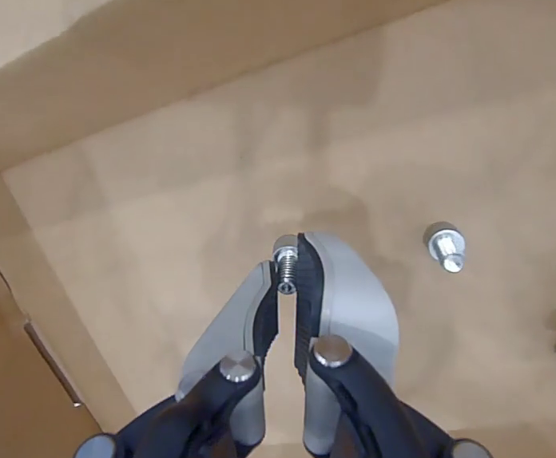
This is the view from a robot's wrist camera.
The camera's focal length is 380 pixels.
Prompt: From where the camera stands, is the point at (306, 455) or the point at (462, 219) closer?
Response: That's the point at (462, 219).

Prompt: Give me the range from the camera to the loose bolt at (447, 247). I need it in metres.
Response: It's roughly 0.135 meters from the lens.

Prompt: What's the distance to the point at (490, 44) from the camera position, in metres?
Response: I'd say 0.117 meters.

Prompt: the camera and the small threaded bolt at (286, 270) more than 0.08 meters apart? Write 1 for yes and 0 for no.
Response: 1

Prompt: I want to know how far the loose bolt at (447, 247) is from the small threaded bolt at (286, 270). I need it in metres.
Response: 0.059 meters or so.

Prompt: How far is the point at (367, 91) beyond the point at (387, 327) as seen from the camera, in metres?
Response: My estimate is 0.026 meters.

